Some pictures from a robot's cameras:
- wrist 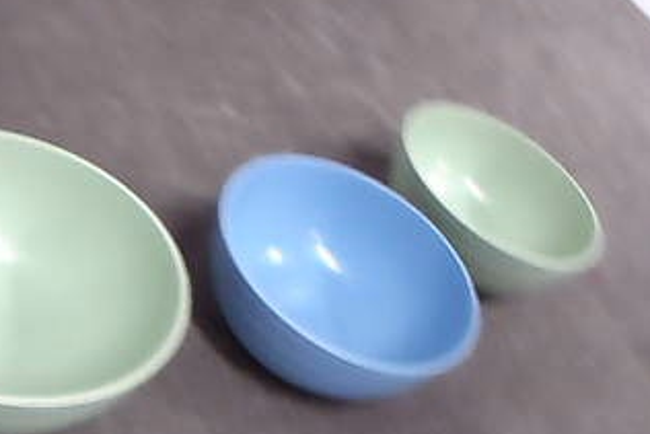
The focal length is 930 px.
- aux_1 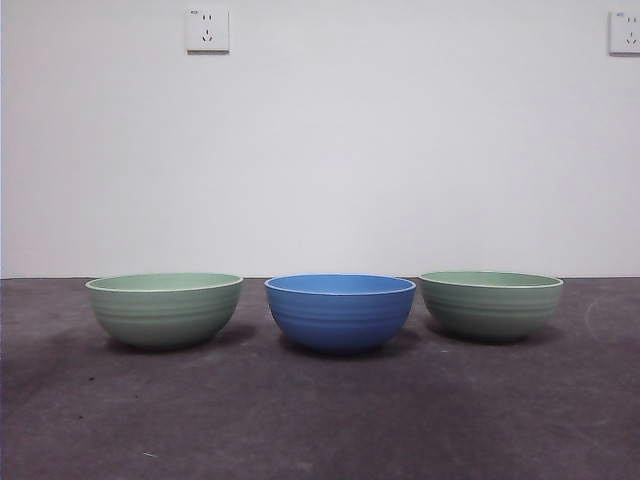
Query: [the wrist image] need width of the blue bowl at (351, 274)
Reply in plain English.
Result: Looks like 13.4 centimeters.
